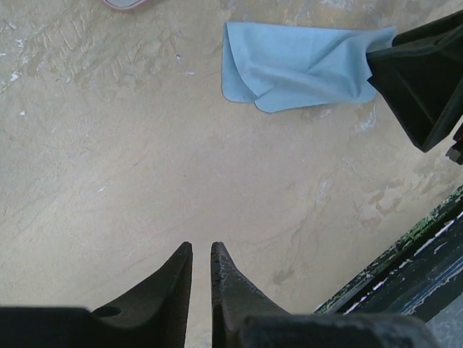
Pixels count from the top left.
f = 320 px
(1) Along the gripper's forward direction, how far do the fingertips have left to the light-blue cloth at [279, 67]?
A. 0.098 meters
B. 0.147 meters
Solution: B
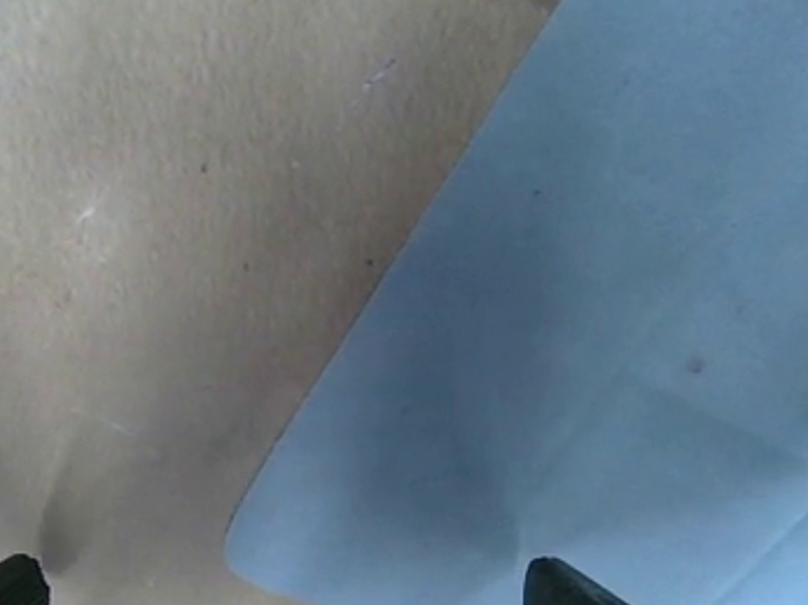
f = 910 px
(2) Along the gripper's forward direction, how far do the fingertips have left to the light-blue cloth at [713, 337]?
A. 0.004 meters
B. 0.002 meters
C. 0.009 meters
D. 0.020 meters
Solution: D
